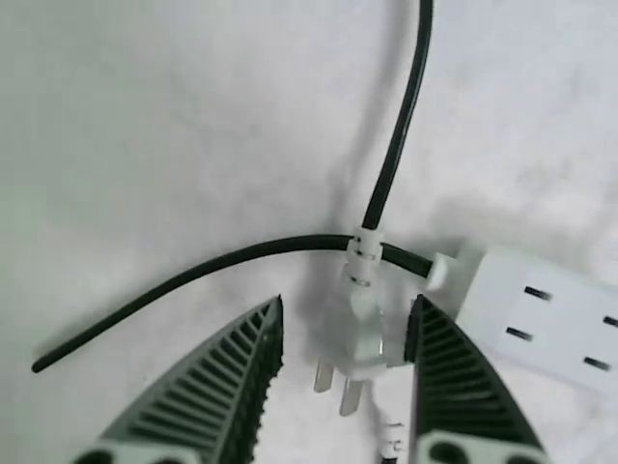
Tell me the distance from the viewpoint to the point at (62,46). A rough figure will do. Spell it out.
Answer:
one hundred twenty-two millimetres
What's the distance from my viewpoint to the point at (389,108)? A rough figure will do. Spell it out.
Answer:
one hundred twenty-eight millimetres
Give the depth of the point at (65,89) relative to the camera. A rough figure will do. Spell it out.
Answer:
one hundred twenty-five millimetres
